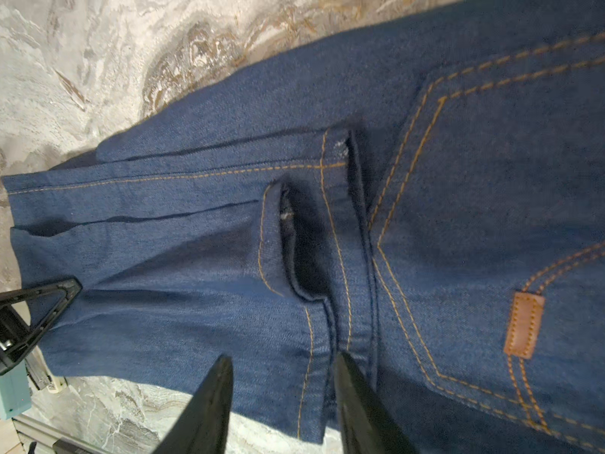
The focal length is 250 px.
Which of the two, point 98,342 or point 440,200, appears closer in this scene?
point 440,200

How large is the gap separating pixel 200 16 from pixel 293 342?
0.213 metres

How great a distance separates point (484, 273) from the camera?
12.2 centimetres

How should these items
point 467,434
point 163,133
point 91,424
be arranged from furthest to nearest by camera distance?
point 91,424
point 163,133
point 467,434

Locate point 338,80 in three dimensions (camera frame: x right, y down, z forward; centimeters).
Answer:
(1.8, -7.1, 13.3)

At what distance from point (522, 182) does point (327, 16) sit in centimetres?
12.0

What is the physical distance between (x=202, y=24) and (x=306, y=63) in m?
0.085

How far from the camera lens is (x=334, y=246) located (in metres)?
0.149

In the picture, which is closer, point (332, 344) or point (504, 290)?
point (504, 290)

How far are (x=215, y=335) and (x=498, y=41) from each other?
0.229 m

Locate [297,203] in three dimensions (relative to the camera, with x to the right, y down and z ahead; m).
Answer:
(-0.004, -0.013, 0.150)

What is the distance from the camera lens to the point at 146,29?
17.9 cm

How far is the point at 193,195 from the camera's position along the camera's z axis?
0.175 metres

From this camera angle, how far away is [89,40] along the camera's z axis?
0.202 meters

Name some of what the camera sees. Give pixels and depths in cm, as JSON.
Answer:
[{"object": "hems", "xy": [334, 220], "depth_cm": 14.4}]

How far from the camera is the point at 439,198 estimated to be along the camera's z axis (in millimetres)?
126

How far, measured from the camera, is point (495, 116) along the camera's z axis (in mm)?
112

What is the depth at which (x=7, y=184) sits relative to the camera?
0.263 meters
